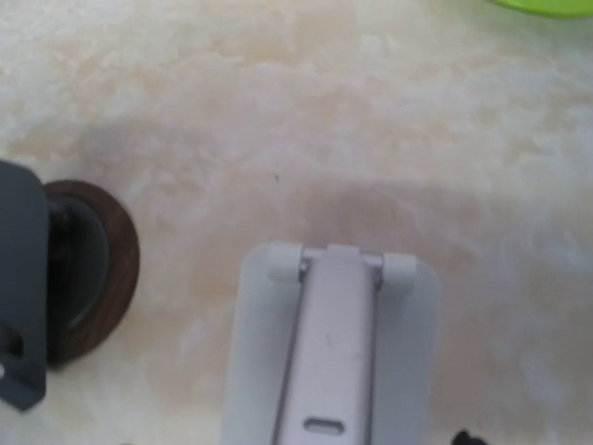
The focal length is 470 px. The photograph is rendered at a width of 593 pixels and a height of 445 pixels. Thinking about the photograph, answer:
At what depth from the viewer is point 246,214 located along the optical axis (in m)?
0.221

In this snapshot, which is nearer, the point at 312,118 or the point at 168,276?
the point at 168,276

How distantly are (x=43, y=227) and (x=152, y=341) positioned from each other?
0.071 meters

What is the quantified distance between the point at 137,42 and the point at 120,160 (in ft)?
0.271

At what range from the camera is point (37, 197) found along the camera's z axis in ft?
0.533

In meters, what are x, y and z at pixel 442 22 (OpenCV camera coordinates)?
(0.086, -0.114, 0.251)

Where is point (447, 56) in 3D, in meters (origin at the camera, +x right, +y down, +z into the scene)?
(0.085, -0.091, 0.243)

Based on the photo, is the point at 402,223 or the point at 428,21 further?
the point at 428,21

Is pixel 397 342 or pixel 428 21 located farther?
pixel 428 21

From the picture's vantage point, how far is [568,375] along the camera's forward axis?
0.590 feet

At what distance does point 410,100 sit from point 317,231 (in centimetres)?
8.5

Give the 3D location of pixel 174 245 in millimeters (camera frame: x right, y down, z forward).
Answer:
(-55, 10, 219)

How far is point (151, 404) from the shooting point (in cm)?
19.3

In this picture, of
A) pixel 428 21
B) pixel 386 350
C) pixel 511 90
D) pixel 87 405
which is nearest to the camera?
pixel 386 350

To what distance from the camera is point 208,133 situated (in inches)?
9.41

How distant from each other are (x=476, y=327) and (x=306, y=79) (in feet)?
0.493

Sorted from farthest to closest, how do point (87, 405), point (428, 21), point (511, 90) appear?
point (428, 21) > point (511, 90) > point (87, 405)

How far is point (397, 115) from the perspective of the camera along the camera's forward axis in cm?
23.2

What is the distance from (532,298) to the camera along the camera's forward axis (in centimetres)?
19.3

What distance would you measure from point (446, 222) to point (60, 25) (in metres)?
0.271

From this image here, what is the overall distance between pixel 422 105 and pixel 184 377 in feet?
0.571

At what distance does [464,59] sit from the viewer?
0.789ft

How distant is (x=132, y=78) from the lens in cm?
25.8
